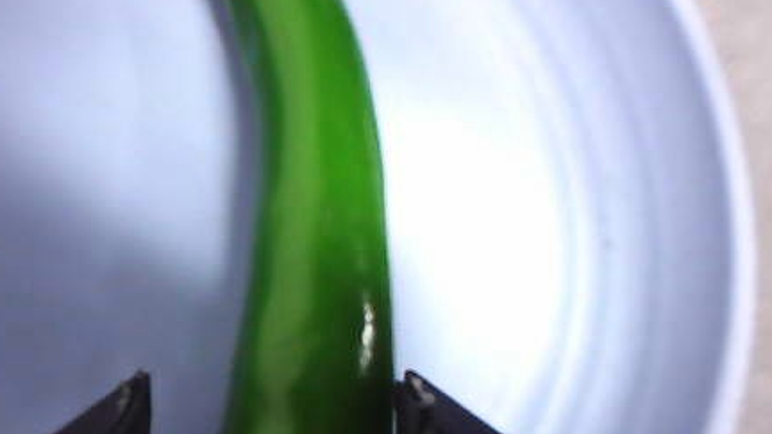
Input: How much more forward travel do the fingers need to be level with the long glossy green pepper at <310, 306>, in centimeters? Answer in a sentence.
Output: The fingertips would come level with the long glossy green pepper at <310, 306> after a forward move of 3.3 cm.
